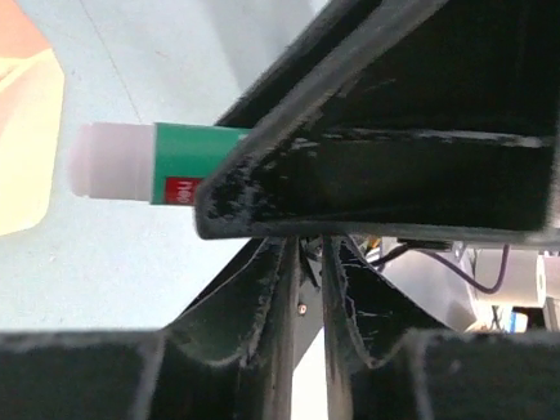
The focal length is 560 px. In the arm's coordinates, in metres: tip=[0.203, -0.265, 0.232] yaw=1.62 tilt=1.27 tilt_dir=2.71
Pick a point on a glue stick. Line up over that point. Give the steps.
Glue stick: pixel (138, 164)
Spot straight below the gripper: (308, 231)
Gap right in the picture ≈ -0.045 m
Gap up in the picture ≈ 0.014 m
Picture right, in the arm's axes = (cos(yaw), sin(yaw)) = (cos(1.62), sin(1.62)) = (-0.049, 0.999)
Picture up, in the arm's axes = (-sin(yaw), cos(yaw)) = (-0.999, -0.049)
Move = gap right × picture right + gap up × picture up = -0.045 × (-0.049, 0.999) + 0.014 × (-0.999, -0.049) = (-0.012, -0.046) m
Goal = tip + move = (0.203, -0.265) + (-0.012, -0.046) = (0.191, -0.311) m
Length of the move = √((-0.012)² + (-0.046)²) = 0.048 m
Already lined up (within 0.02 m)? 0.048 ≥ 0.02, so no
